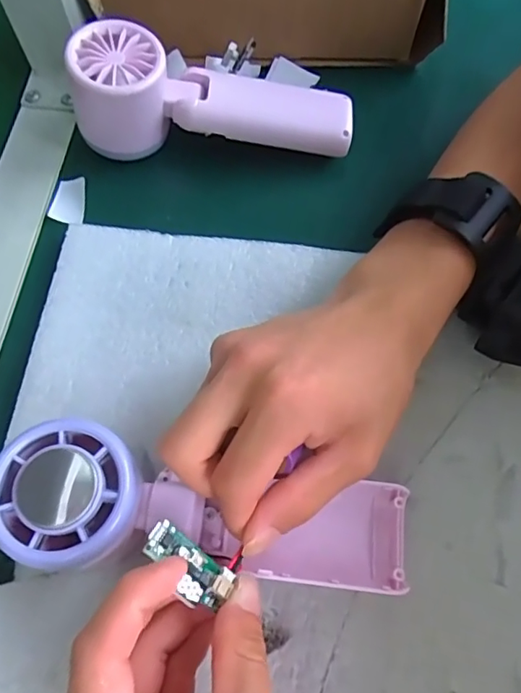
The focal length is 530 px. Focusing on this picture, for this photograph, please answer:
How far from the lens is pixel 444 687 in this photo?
0.222 meters

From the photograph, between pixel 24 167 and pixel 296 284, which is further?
pixel 24 167

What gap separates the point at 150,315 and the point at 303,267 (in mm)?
87

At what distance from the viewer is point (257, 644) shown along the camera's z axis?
181mm

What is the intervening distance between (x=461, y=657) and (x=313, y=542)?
79mm

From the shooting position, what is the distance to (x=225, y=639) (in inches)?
7.09

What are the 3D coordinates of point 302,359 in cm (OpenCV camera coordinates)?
(1.5, 0.5, 19.5)

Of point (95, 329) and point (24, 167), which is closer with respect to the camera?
point (95, 329)

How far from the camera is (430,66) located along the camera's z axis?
35.5cm

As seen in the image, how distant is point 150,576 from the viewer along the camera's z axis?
6.70 inches

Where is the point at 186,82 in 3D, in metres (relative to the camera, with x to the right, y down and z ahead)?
(-0.044, -0.156, 0.314)

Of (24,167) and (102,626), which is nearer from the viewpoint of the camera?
(102,626)

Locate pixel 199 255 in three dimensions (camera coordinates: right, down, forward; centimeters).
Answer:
(-3.4, -5.1, 29.6)

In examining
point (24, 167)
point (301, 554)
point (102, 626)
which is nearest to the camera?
point (102, 626)

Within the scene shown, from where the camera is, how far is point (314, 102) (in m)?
0.324

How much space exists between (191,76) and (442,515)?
276 mm

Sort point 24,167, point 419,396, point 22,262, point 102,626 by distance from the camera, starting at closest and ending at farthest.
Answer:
point 102,626
point 419,396
point 22,262
point 24,167

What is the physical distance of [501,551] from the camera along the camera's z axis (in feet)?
0.787

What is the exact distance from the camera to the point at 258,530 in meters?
0.199

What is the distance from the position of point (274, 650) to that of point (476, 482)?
4.68 inches

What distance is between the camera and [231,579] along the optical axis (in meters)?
0.197

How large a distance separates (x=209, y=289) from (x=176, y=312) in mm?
22

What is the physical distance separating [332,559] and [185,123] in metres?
0.250
